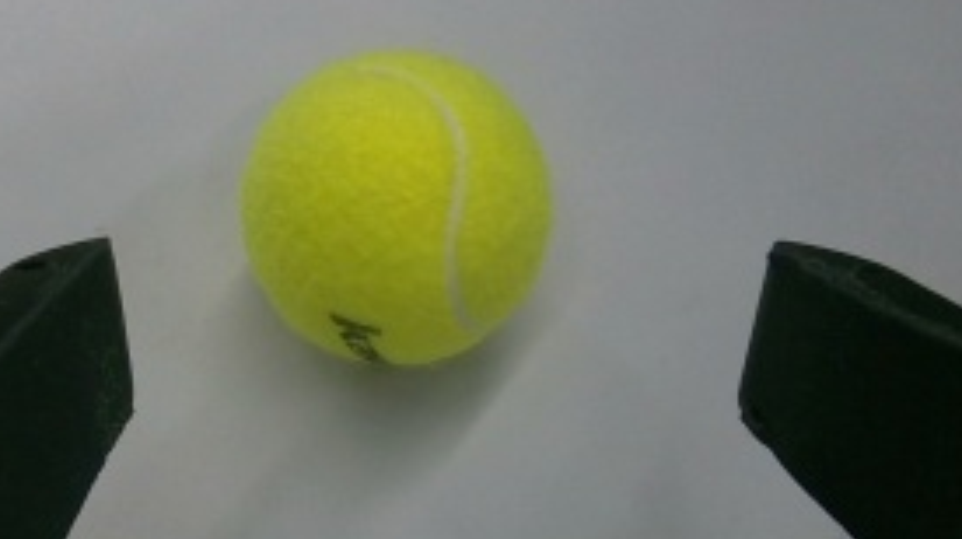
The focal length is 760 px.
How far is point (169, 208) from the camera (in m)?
0.195
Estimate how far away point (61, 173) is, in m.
0.195
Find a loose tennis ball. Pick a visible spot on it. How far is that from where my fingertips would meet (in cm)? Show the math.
Where the fingertips would meet: at (421, 313), depth ≈ 10.8 cm
Loose tennis ball: at (400, 204), depth ≈ 13.5 cm
Forward = object depth − fingertip depth = 13.5 − 10.8 = 2.7 cm
Right of the fingertips ≈ -0.3 cm
Down from the fingertips ≈ -2.1 cm
Straight-line distance = √(forward² + right² + down²) = √(2.7² + (-0.3)² + (-2.1)²) = 3.4 cm
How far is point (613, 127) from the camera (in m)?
0.233
